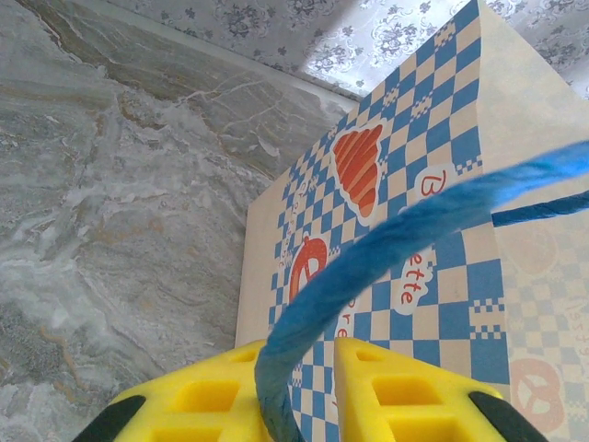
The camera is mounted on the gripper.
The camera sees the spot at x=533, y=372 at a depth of 270 millimeters.
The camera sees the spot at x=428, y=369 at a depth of 71 millimeters.
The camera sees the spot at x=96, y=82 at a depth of 363 millimeters.
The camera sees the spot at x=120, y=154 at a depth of 351 millimeters.
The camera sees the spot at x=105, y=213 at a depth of 329 millimeters.
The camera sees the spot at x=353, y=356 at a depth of 77 millimeters.
